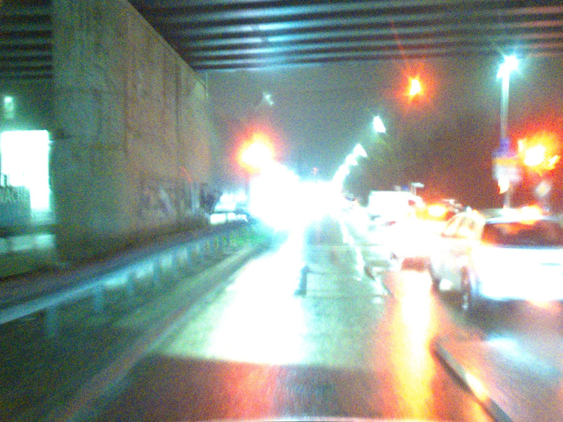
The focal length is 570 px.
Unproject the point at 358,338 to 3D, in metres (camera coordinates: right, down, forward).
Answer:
(0.87, 1.37, 6.38)

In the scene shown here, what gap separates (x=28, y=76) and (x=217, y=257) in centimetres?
912

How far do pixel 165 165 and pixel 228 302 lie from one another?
15.2ft

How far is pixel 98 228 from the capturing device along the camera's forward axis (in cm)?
939

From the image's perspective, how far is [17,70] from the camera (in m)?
17.1

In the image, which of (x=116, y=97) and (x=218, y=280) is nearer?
(x=116, y=97)

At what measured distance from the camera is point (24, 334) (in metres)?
5.95

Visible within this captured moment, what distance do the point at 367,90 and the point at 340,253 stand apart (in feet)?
29.3

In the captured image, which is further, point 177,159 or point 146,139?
point 177,159

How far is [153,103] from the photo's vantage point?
11.4 metres

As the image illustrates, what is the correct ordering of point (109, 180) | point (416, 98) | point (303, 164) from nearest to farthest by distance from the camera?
point (109, 180)
point (416, 98)
point (303, 164)

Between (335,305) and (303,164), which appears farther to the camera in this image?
(303,164)

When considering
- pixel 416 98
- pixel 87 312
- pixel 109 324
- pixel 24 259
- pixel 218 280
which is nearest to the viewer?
pixel 109 324

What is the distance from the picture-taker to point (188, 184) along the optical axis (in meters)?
14.4

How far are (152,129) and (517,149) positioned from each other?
3335 centimetres

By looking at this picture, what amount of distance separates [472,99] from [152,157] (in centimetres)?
3301

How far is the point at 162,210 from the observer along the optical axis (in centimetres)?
1199

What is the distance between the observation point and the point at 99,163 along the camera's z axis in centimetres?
938

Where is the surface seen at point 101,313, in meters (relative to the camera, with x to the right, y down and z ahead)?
(-2.19, 1.19, 7.00)

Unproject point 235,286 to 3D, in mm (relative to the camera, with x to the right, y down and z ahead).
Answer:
(-818, 1280, 10185)

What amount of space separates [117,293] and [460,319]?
4886mm

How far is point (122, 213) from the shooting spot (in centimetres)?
964

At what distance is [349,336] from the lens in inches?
254
